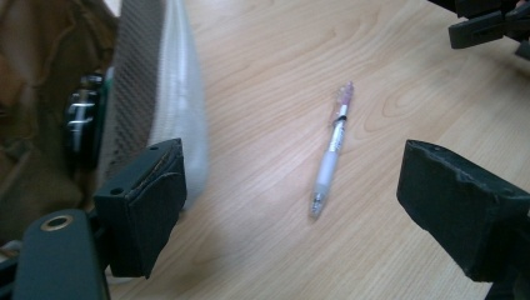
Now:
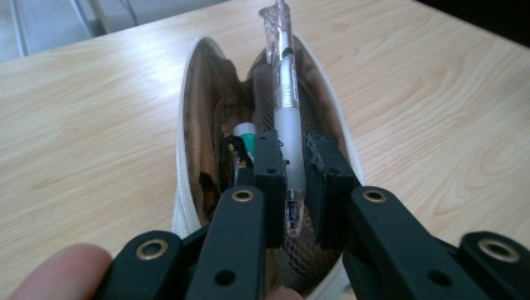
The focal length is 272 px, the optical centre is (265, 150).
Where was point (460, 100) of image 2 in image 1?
[371, 49]
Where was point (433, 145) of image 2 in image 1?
[338, 90]
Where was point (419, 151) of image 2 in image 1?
[323, 96]
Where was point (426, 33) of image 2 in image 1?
out of view
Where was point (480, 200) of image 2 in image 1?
[378, 140]
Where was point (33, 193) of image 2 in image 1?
out of view
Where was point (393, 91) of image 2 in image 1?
[304, 40]
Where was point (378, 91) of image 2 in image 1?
[288, 40]
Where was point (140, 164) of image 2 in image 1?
out of view
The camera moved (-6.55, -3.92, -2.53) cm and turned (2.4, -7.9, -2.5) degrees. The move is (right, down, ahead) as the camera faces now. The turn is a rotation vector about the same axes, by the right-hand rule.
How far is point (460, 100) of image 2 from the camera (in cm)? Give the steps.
Match in image 1: (371, 49)
Lens distortion: small
With the camera's turn undone = (371, 49) rotated by (-2.4, 7.9, 2.5) degrees = (419, 61)
Shift in x = 419 − 460 = -41 px
Pixels from centre = 419 − 265 = 154 px
Depth = (focal length × move right − pixels from centre × move ahead) ÷ shift = (272 × (-6.55) − 154 × (-2.53)) ÷ (-41) = (-1781.6 − (-389.62)) ÷ (-41) = -1391.98 ÷ (-41) = 34.0 cm
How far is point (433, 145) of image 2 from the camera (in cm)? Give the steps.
Match in image 1: (338, 90)
Lens distortion: small
With the camera's turn undone = (338, 90) rotated by (-2.4, 7.9, 2.5) degrees = (382, 103)
Shift in x = 382 − 433 = -51 px
Pixels from centre = 382 − 265 = 117 px
Depth = (focal length × move right − pixels from centre × move ahead) ÷ shift = (272 × (-6.55) − 117 × (-2.53)) ÷ (-51) = (-1781.6 − (-296.01)) ÷ (-51) = -1485.59 ÷ (-51) = 29.1 cm
